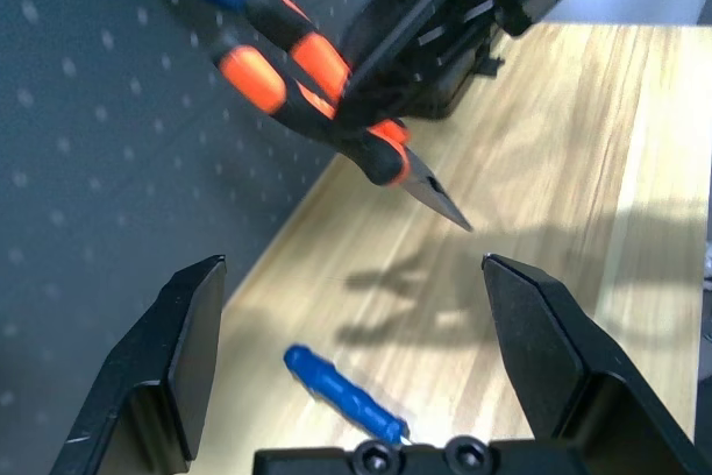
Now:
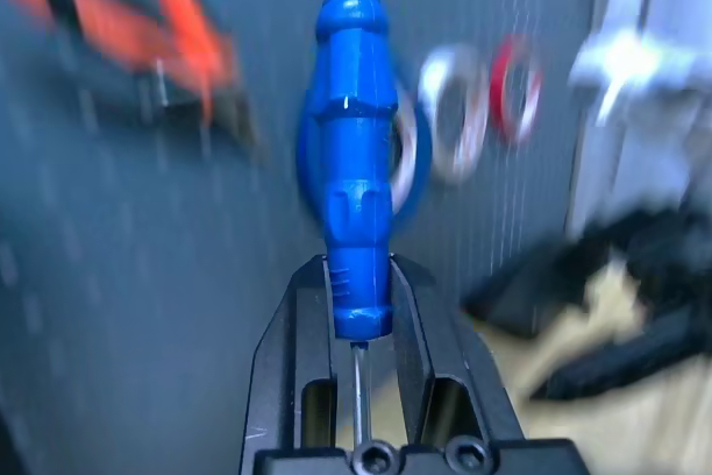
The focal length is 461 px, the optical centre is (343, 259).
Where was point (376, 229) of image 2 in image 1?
moved
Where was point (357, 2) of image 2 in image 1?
out of view
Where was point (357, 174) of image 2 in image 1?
out of view
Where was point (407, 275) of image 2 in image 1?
on the gripper
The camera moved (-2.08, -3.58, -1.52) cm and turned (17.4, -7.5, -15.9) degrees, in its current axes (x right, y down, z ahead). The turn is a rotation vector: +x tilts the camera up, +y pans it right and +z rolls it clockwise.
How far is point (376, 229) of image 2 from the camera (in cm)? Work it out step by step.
Same point in image 1: it moved, so can't triangulate
Estimated depth ≈ 12.0 cm
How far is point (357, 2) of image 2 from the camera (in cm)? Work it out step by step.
Same point in image 1: out of view, so can't triangulate
Estimated depth ≈ 11.8 cm
